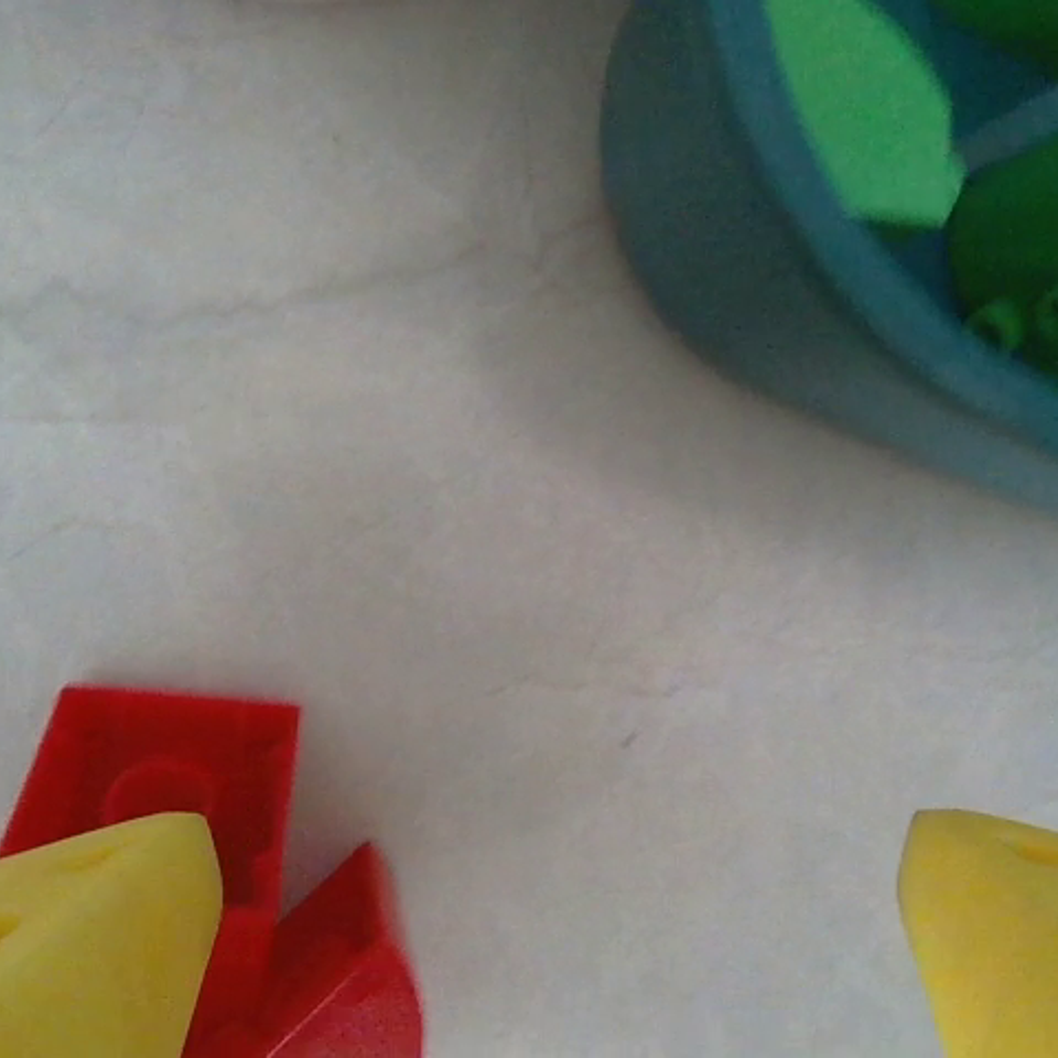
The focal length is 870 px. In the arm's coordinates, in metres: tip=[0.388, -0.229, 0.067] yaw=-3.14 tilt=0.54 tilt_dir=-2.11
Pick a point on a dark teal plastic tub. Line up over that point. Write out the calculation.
Dark teal plastic tub: pixel (807, 375)
Spot straight below the gripper: (471, 757)
Error right in the image ≈ 0.037 m
Error up in the image ≈ 0.056 m
Image right, in the arm's axes = (cos(yaw), sin(yaw)) = (cos(-3.14), sin(-3.14)) = (-1.000, -0.002)
Image up, in the arm's axes = (-sin(yaw), cos(yaw)) = (0.002, -1.000)
Move = error right × image right + error up × image up = 0.037 × (-1.000, -0.002) + 0.056 × (0.002, -1.000) = (-0.037, -0.056) m
Goal = tip + move = (0.388, -0.229) + (-0.037, -0.056) = (0.351, -0.285) m
Distance to move = √((-0.037)² + (-0.056)²) = 0.067 m
Lined up already (within 0.02 m)? 0.067 ≥ 0.02, so no
